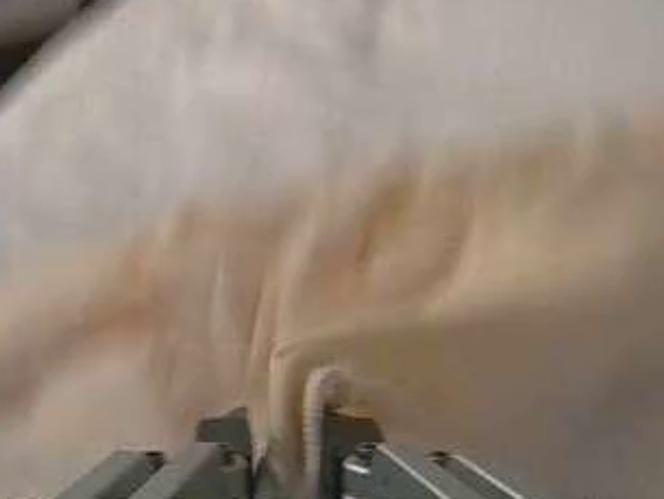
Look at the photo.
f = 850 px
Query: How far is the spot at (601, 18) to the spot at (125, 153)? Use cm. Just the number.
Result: 37.6
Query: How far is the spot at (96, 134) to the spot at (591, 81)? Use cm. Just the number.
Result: 41.7
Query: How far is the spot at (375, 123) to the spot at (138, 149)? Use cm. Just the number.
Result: 20.9
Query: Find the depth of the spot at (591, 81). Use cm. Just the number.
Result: 55.5
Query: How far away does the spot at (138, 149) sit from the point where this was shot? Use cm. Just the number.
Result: 69.1
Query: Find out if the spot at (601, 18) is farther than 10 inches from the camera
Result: Yes.
